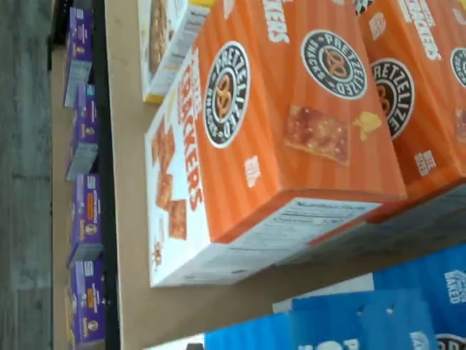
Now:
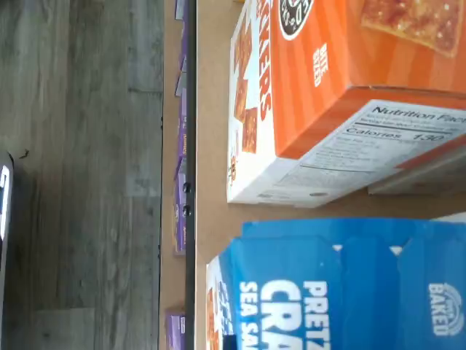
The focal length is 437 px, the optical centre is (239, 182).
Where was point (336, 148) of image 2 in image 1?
[261, 233]
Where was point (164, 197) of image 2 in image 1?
[56, 287]
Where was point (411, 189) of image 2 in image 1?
[311, 259]
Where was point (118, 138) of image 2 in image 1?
[0, 228]
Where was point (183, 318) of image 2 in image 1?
out of view
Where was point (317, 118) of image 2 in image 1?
[252, 211]
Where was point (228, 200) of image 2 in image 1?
[152, 284]
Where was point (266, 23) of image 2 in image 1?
[191, 130]
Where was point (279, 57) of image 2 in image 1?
[209, 160]
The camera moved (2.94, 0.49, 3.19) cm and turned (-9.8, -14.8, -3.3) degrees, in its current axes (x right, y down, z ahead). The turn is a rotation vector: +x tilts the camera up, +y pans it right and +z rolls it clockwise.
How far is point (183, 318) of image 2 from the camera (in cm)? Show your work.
Same point in image 1: out of view, so can't triangulate
Depth by eye ≈ 74.0 cm
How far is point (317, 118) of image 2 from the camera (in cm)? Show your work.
Same point in image 1: (252, 211)
Lens distortion: small
With the camera's turn undone = (252, 211) rotated by (9.8, 14.8, 3.3) degrees = (369, 139)
Parallax in x = 369 − 317 = 52 px
Pixels from centre = 369 − 239 = 130 px
Depth = (focal length × move right − pixels from centre × move ahead) ÷ parallax = (437 × 2.94 − 130 × 3.19) ÷ 52 = (1284.78 − 414.7) ÷ 52 = 870.08 ÷ 52 = 16.7 cm
